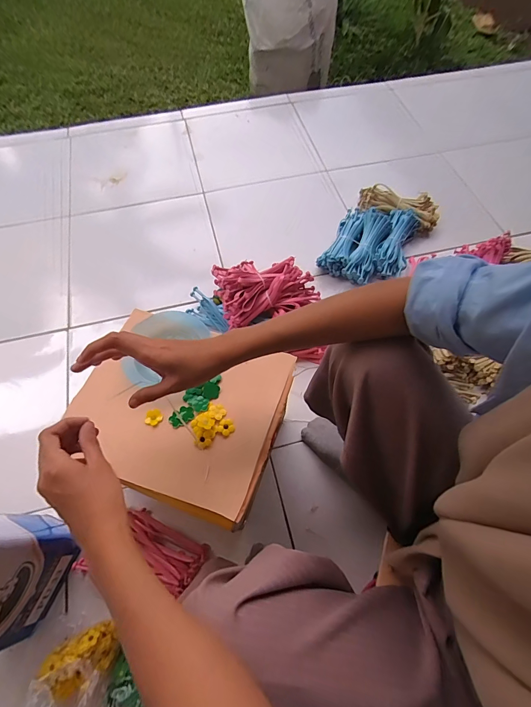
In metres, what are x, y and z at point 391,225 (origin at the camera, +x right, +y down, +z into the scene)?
(0.317, -0.323, 0.859)

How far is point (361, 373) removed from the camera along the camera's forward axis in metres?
0.361

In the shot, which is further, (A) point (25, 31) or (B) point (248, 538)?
(A) point (25, 31)

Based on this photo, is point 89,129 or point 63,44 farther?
point 63,44

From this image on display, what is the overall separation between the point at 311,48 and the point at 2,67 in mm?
1484

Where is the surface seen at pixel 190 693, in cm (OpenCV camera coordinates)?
(-4.6, 20.9, 20.9)

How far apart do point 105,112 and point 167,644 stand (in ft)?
6.426

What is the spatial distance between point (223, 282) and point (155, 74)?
5.405ft

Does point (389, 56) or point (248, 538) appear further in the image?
point (389, 56)

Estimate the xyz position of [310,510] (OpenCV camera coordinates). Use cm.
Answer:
(8.4, 29.4, 63.9)

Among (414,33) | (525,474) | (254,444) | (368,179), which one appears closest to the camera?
(525,474)

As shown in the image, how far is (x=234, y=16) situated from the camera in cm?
185.1

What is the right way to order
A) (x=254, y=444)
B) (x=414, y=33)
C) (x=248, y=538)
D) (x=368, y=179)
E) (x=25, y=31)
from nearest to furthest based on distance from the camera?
(x=254, y=444)
(x=248, y=538)
(x=368, y=179)
(x=414, y=33)
(x=25, y=31)

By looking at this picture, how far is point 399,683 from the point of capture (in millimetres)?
292

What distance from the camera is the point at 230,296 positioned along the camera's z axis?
0.741m

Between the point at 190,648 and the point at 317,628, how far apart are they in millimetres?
119

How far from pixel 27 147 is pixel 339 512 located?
139.8 centimetres

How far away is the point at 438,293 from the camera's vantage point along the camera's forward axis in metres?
0.303

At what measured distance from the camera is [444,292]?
0.299m

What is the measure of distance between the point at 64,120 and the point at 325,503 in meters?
1.910

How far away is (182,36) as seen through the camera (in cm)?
182.8

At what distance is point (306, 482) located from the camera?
0.661 metres

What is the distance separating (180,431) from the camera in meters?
0.462
